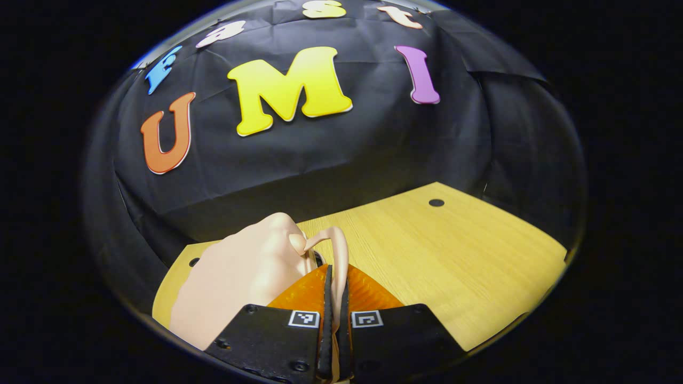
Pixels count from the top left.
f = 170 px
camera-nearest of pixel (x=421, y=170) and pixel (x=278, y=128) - pixel (x=278, y=128)
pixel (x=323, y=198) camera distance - 0.482m
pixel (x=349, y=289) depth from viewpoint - 0.094m
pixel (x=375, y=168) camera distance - 0.483m
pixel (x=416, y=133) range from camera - 0.465m
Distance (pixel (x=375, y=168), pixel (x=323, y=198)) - 0.181m
